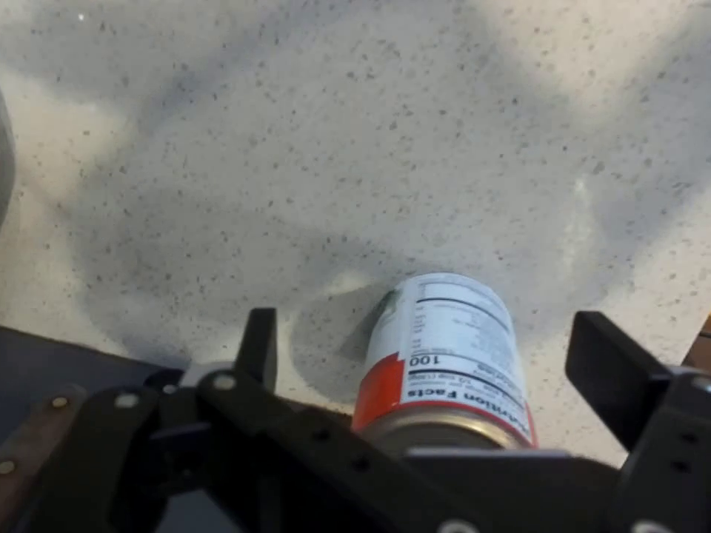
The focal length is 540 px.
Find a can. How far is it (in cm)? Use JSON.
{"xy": [447, 355], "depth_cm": 21.4}
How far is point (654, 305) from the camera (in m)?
0.269
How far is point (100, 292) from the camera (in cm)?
33.2
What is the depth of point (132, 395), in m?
0.108
